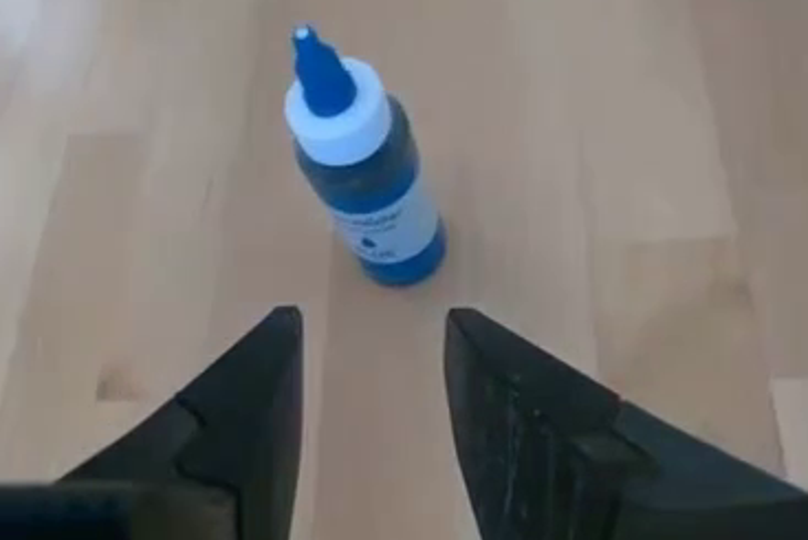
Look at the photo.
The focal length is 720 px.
(1) To pick up the blue-capped bottle, how wide is it across in cm?
Solution: approximately 3.2 cm
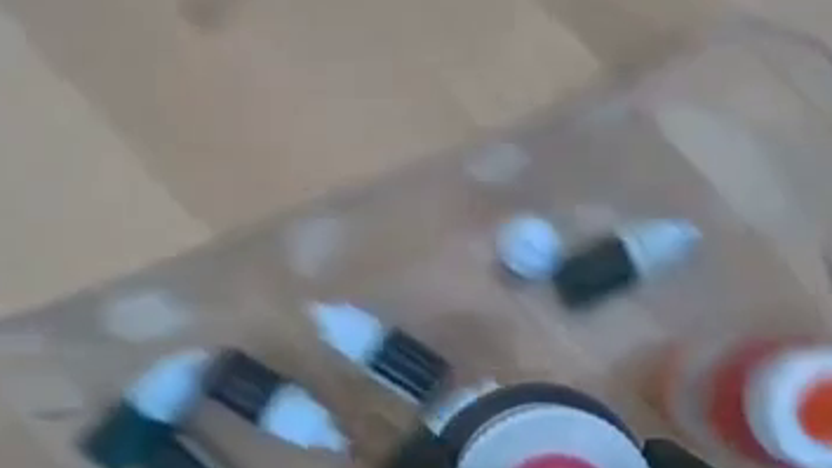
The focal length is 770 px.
(2) To pick up the white cap at (532, 250), how wide is it across in cm?
Solution: approximately 2.2 cm
